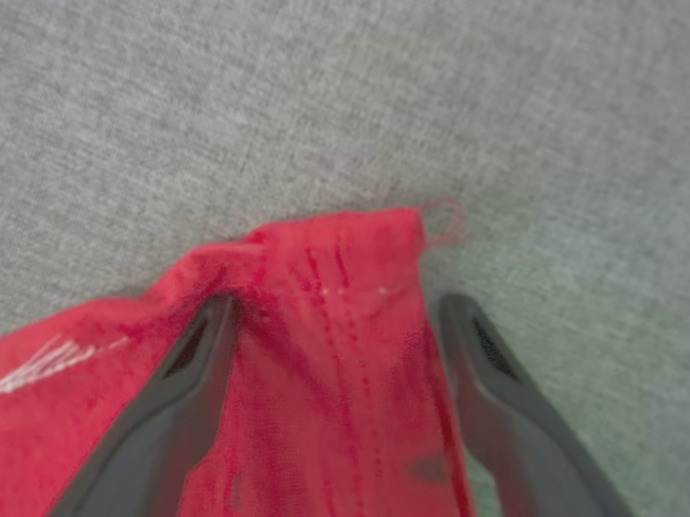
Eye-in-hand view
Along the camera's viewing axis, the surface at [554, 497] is 6 cm out.
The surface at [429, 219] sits 10 cm from the camera.
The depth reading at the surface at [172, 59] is 9 cm.
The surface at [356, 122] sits 9 cm from the camera.
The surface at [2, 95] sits 9 cm from the camera.
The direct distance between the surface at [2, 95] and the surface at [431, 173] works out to 8 cm.
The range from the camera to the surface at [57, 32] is 9 cm.
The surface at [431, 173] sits 9 cm from the camera.
